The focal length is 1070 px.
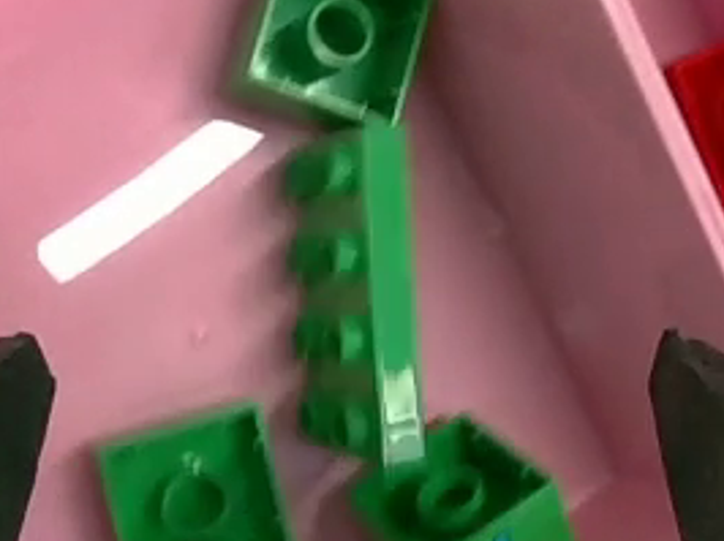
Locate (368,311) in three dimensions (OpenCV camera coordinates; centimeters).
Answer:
(0.1, 0.7, 19.5)

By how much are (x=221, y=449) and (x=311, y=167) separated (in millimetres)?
57

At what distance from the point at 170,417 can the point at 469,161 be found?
0.08 m

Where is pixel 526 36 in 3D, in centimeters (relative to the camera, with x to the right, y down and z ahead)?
(3.0, -4.3, 19.4)

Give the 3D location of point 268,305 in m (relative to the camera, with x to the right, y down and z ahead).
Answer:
(-0.019, 0.007, 0.221)

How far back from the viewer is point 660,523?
8.79 inches

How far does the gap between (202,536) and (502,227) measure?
0.09m

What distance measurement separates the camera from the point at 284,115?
0.719 ft

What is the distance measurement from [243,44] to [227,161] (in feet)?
0.08

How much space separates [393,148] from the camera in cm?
19.8

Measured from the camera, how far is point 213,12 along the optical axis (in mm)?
218

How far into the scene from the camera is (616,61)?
0.18m

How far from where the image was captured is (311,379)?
0.22m

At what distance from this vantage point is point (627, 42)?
17.3 centimetres

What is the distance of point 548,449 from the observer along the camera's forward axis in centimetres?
24.3

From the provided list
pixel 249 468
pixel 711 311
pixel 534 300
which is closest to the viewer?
pixel 711 311

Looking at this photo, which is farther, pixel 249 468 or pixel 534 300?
pixel 534 300

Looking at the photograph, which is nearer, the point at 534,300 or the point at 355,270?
the point at 355,270

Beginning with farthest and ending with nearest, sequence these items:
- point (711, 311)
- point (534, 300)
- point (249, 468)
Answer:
1. point (534, 300)
2. point (249, 468)
3. point (711, 311)

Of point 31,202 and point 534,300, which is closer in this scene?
point 31,202

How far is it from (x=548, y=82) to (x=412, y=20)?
33 millimetres

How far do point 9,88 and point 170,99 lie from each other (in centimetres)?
3.1

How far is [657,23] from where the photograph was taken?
0.25 meters
